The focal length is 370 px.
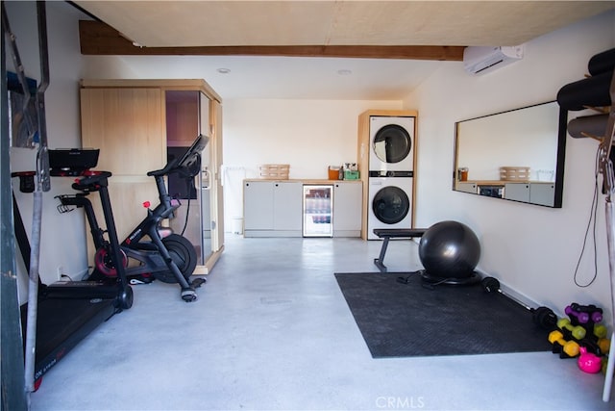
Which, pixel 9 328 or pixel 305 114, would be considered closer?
pixel 9 328

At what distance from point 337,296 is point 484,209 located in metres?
1.84

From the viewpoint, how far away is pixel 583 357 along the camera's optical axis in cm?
229

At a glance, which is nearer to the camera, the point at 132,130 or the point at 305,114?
the point at 132,130

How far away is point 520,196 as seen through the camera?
327 cm

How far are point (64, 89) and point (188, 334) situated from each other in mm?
2741

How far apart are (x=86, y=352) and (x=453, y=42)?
3.49 meters

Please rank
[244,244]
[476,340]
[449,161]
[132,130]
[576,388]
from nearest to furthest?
[576,388]
[476,340]
[132,130]
[449,161]
[244,244]

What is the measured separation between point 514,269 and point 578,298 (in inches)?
29.2

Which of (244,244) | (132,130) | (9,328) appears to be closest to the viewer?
(9,328)

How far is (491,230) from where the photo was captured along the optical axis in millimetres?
3812

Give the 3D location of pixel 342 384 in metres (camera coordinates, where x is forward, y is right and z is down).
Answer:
(2.13, 0.20, 1.03)

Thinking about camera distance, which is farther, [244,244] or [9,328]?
[244,244]

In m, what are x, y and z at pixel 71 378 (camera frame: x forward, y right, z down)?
(2.17, -1.38, 1.01)

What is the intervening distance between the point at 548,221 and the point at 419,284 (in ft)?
4.45

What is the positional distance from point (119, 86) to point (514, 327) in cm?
425

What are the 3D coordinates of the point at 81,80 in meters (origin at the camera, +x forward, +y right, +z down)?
(3.85, -2.36, -1.30)

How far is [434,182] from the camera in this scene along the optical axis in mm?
5301

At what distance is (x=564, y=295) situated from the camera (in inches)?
111

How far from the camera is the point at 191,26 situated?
259cm

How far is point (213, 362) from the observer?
2.35 meters

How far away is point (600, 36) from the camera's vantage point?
2.50m

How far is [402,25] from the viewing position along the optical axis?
2.51 m
